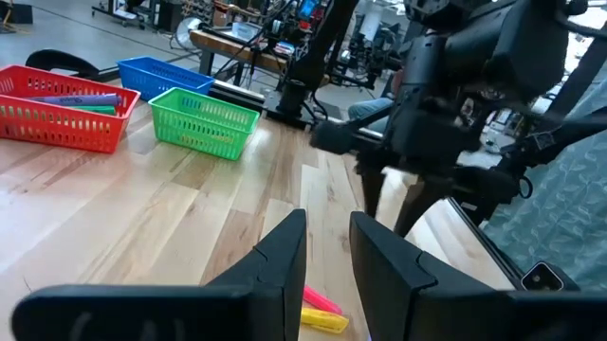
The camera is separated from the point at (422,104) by 25.3 centimetres.
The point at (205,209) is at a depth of 35.8 centimetres.
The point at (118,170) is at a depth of 36.9 centimetres.
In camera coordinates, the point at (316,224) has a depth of 40.8 centimetres.
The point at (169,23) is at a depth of 375.1 centimetres.
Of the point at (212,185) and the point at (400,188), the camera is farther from the point at (400,188).
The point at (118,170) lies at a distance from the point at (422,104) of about 34.8 centimetres.
